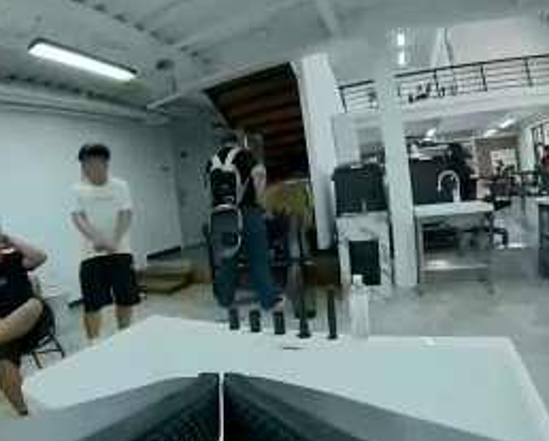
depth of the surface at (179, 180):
5.0 m
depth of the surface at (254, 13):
2.5 m
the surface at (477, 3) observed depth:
2.5 m
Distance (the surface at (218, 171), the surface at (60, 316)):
2.1 m
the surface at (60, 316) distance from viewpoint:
2.6 m
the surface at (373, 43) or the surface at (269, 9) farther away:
the surface at (373, 43)
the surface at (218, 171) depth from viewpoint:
2.7 m
